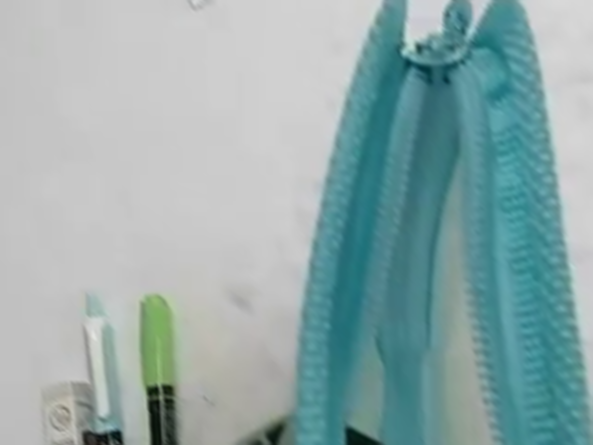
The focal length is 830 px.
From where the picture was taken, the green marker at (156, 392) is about 35 cm away.
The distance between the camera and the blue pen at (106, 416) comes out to 36 cm.
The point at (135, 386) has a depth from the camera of 37 cm.
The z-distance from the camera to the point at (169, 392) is 35 cm.
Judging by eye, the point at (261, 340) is 35 cm from the camera.
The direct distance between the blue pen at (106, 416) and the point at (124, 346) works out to 3 cm.
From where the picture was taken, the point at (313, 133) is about 37 cm away.
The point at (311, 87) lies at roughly 38 cm from the camera.
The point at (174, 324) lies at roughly 37 cm from the camera.
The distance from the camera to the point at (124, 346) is 38 cm.
